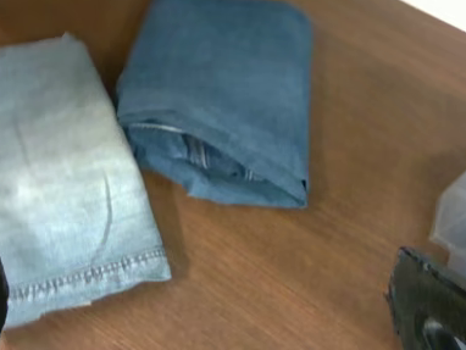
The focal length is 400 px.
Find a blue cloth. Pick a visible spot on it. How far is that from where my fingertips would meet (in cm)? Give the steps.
Where the fingertips would meet: at (199, 271), depth ≈ 9.5 cm
Blue cloth: at (214, 85), depth ≈ 36.7 cm
Forward = object depth - fingertip depth = 36.7 - 9.5 = 27.2 cm
Right of the fingertips ≈ 1.1 cm
Down from the fingertips ≈ -7.6 cm
Total distance = sqrt(forward^2 + right^2 + down^2) = sqrt(27.2^2 + 1.1^2 + (-7.6)^2) = 28.3 cm
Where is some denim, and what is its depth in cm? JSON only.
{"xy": [37, 196], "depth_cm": 30.2}
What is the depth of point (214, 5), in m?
0.432
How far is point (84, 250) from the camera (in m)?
0.290
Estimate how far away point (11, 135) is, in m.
0.320
